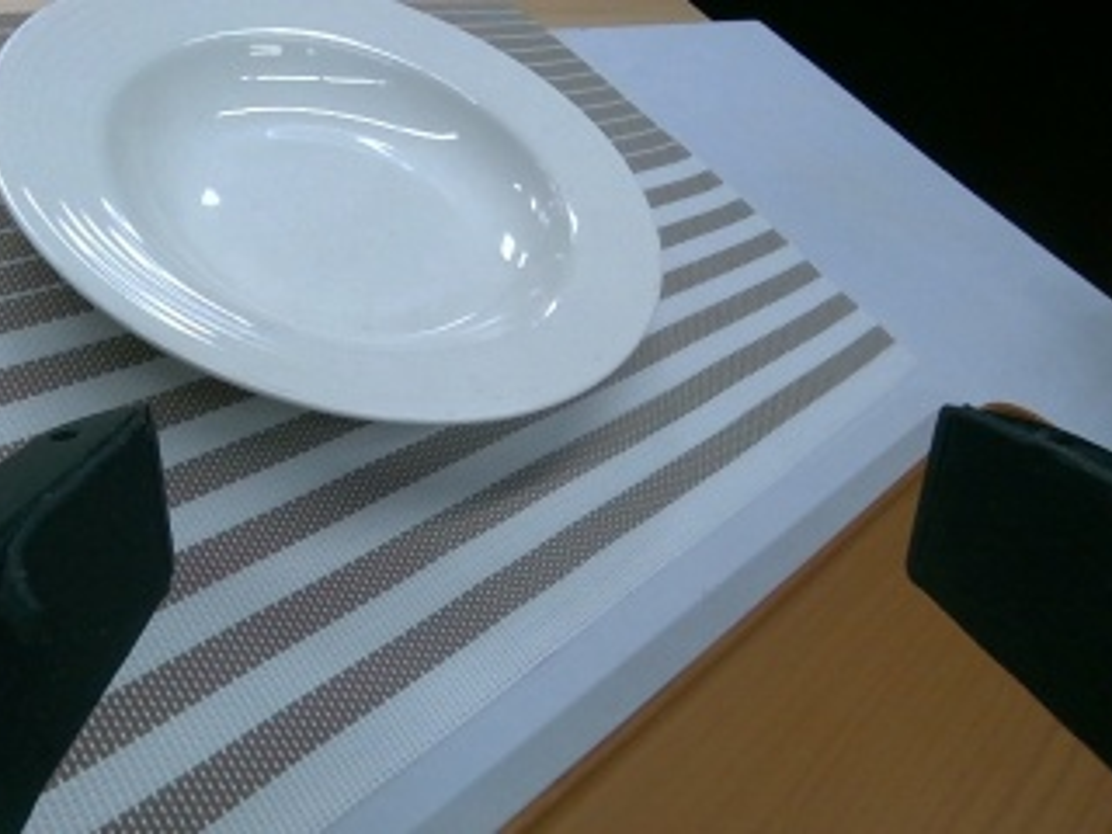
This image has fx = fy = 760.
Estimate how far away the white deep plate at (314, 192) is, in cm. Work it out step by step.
Physical span ≈ 20.2 cm
Edges: (12, 211), (648, 211)
Span in pixels = 648 − 12 = 636 px
Depth = focal length × physical span ÷ span in pixels = 760 × 20.2 ÷ 636 = 24.1 cm
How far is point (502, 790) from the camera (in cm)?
17.5
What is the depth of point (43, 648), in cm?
6.4
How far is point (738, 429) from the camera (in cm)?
27.7
